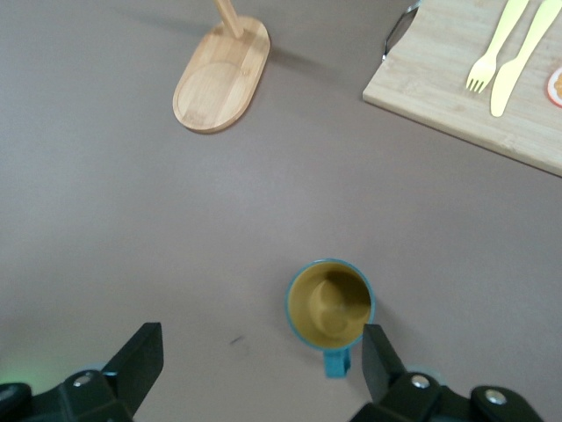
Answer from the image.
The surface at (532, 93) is 0.018 m above the work surface.
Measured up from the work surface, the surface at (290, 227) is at 0.000 m.
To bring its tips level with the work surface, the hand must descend 0.251 m.
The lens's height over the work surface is 0.417 m.
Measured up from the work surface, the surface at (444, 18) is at 0.017 m.
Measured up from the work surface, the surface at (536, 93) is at 0.018 m.
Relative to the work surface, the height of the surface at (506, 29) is 0.024 m.
